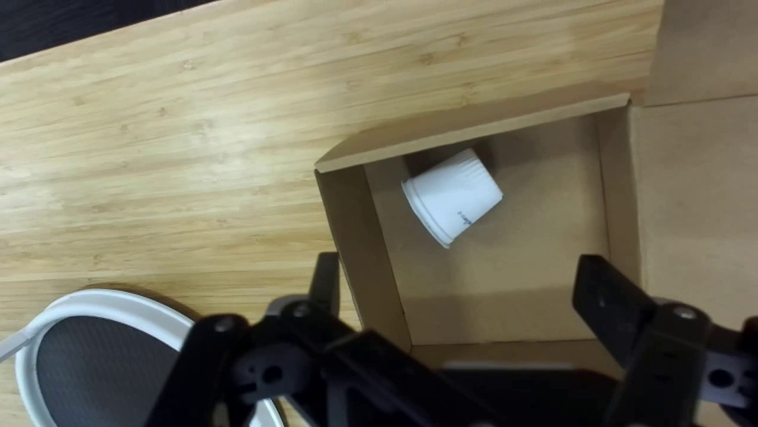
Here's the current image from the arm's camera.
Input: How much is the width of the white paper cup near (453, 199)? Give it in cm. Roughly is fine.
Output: Roughly 5 centimeters.
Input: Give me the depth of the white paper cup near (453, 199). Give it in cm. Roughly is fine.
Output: It's about 25 centimeters away.
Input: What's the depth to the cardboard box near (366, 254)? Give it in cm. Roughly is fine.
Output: Roughly 28 centimeters from the viewpoint.
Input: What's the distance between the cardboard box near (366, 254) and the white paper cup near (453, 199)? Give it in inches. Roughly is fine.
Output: My estimate is 3 inches.
